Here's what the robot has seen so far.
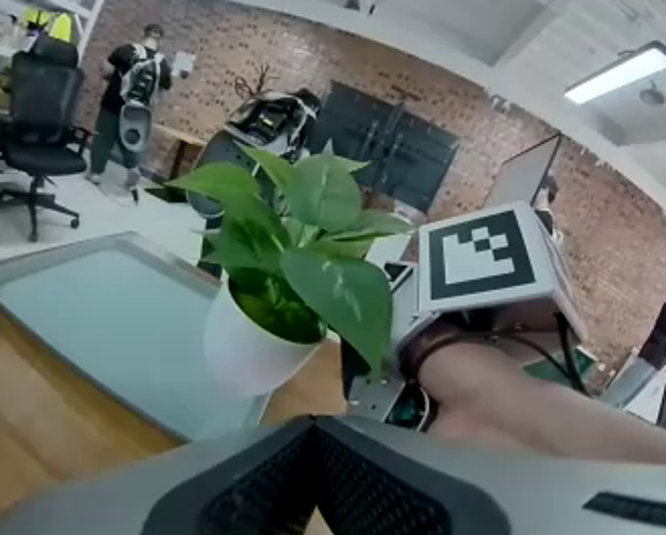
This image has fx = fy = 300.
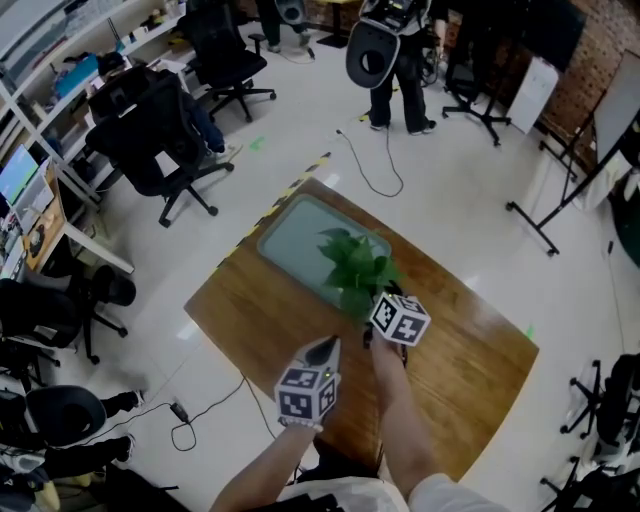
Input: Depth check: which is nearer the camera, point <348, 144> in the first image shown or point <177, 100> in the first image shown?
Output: point <348, 144> in the first image shown
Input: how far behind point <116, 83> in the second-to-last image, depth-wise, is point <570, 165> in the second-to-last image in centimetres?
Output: ~58 cm
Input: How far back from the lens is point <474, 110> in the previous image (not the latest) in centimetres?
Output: ~285 cm
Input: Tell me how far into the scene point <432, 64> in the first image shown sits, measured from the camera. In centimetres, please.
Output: ~279 cm
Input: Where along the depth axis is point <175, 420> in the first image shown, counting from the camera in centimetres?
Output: ~23 cm
